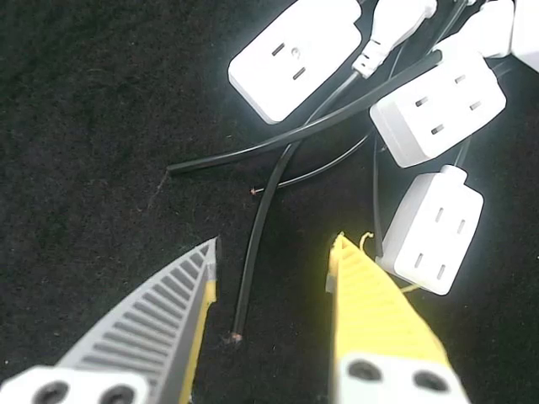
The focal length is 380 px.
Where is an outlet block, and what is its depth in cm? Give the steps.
Location: (306, 46)
Edges: (273, 22), (327, 79)
Size in the image = √((327 - 273)² + (79 - 22)²) = 79 px
Physical size ≈ 2.9 cm
Distance = focal length × physical size / size in the image = 380 × 2.9 / 79 = 13.9 cm
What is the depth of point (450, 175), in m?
0.16
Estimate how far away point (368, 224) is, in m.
0.18
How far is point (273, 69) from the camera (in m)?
0.14
